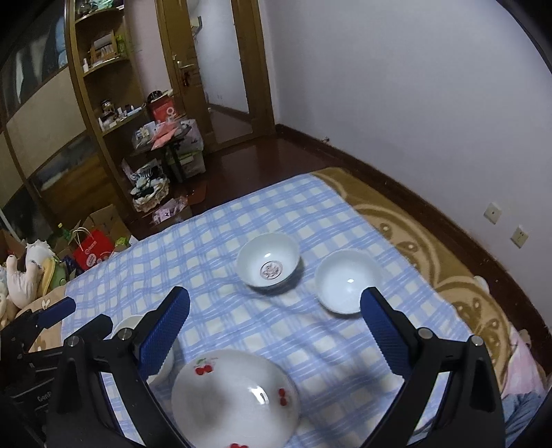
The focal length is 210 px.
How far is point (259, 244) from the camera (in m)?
0.41
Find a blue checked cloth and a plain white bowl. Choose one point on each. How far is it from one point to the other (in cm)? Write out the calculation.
Blue checked cloth: pixel (347, 386), depth: about 23.8 cm
Plain white bowl: pixel (269, 258), depth: about 41.3 cm
Difference in the image plane: about 21.3 cm
Depth difference = 41.3 - 23.8 = 17.5 cm
Straight-line distance = sqrt(difference in the image plane^2 + depth difference^2) = sqrt(21.3^2 + 17.5^2) = 27.6 cm
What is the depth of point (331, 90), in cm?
125.6
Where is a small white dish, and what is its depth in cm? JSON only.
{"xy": [233, 398], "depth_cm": 23.9}
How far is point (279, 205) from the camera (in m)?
0.53
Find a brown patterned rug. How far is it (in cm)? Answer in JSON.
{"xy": [441, 270], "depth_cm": 34.8}
